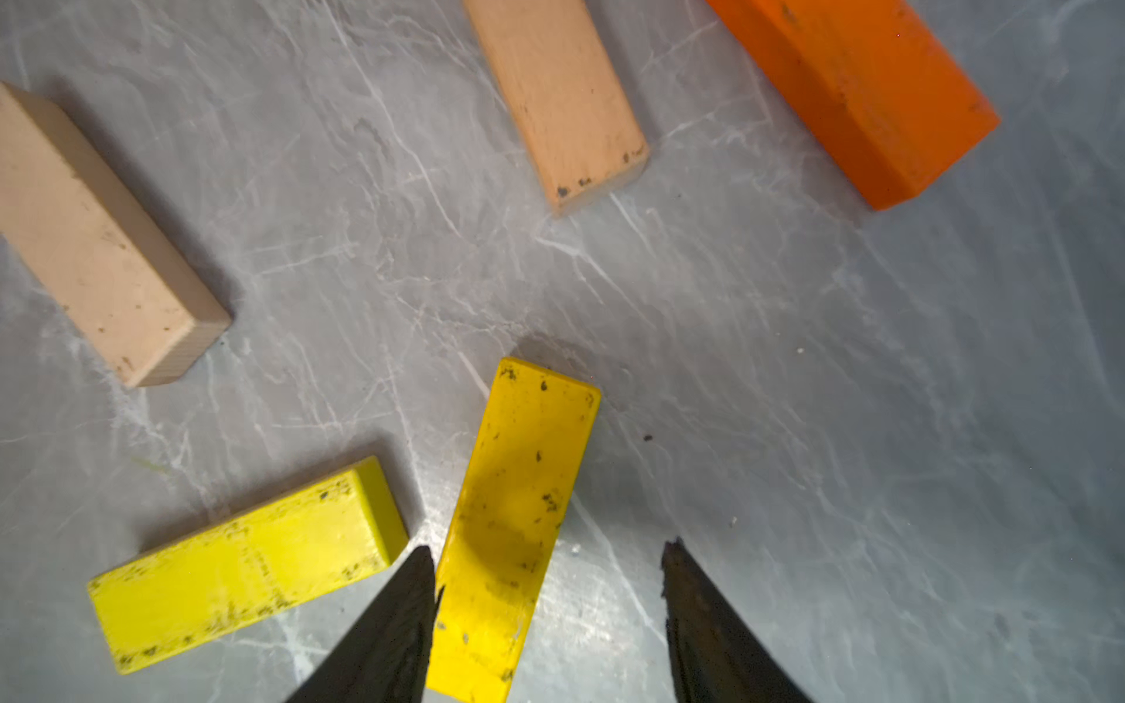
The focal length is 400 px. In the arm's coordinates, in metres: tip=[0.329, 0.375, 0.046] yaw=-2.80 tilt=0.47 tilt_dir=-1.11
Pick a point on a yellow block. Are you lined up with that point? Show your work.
Yellow block: pixel (517, 517)
Going straight down, the gripper lands at: (556, 539)
Error right in the image: about -0.011 m
Error up in the image: about 0.005 m
Image right, in the arm's axes = (cos(yaw), sin(yaw)) = (cos(-2.80), sin(-2.80)) = (-0.942, -0.335)
Image up, in the arm's axes = (-sin(yaw), cos(yaw)) = (0.335, -0.942)
Move = error right * image right + error up * image up = -0.011 * (-0.942, -0.335) + 0.005 * (0.335, -0.942) = (0.012, -0.001) m
Target = tip + move = (0.329, 0.375) + (0.012, -0.001) = (0.341, 0.374) m
Length of the move = sqrt(0.012^2 + (-0.001)^2) = 0.012 m
Lined up (within 0.02 m)? 0.012 < 0.02, so yes
